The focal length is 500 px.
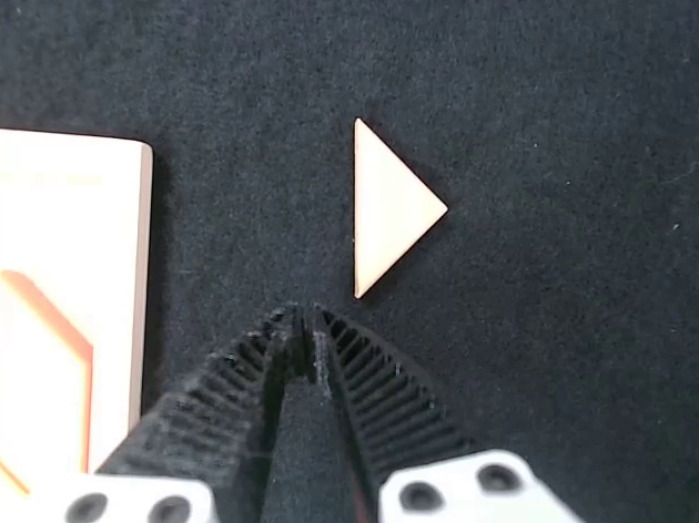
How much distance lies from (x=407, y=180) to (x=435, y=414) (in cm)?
6.9

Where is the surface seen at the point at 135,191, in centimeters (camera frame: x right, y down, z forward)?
(-6.0, -2.0, 14.1)

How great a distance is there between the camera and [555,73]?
147mm

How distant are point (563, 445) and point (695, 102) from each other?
10.9 cm

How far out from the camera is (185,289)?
146 mm

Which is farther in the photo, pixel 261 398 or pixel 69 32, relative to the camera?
pixel 69 32

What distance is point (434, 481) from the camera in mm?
78

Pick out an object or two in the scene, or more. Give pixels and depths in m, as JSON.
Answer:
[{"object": "pale triangle", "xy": [389, 204], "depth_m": 0.140}]

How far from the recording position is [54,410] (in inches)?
5.70

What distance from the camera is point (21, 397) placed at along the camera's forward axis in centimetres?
14.4

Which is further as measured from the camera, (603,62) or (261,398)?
(603,62)

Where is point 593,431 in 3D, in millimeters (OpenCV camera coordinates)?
(73, 51, 153)

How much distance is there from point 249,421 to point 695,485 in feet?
0.47

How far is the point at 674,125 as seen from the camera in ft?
0.49

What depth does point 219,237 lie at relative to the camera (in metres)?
0.15

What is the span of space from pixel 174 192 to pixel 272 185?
0.03 metres

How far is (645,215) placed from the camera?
15.0 cm
